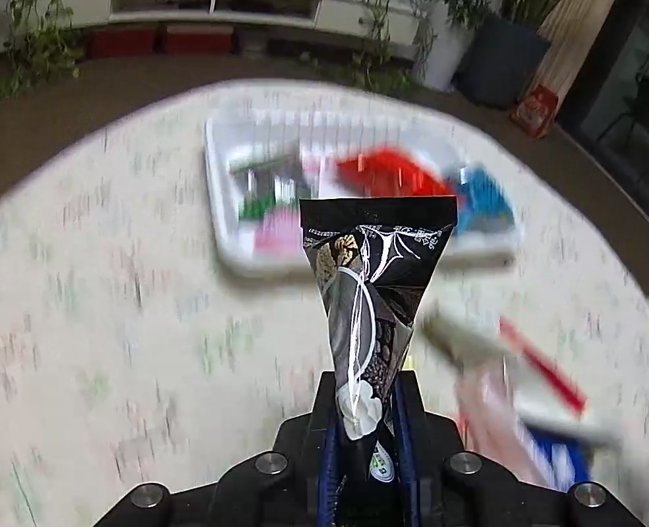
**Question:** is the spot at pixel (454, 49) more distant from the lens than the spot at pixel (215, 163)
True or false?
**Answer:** True

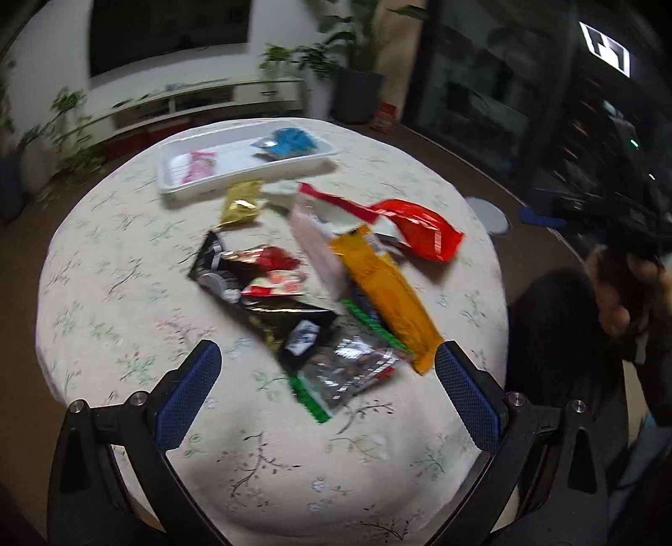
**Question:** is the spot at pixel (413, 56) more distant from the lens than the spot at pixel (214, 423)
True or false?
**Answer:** True

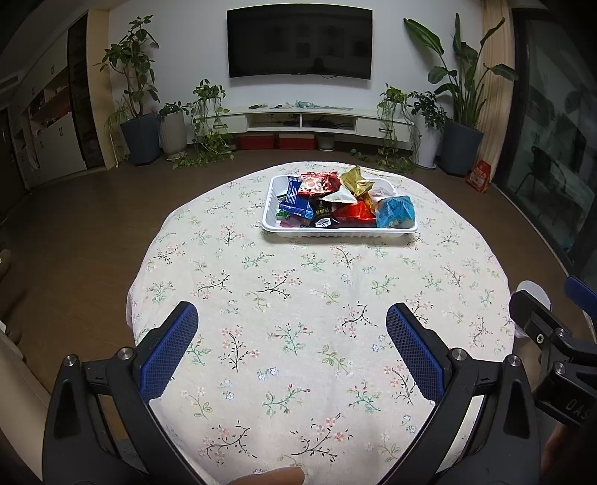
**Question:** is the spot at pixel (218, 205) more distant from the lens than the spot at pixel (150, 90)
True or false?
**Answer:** False

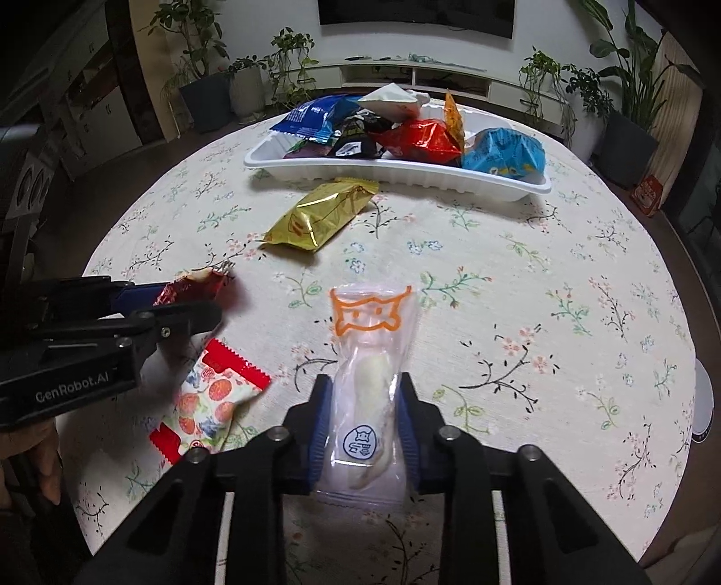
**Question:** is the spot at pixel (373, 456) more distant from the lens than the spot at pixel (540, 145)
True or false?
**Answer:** False

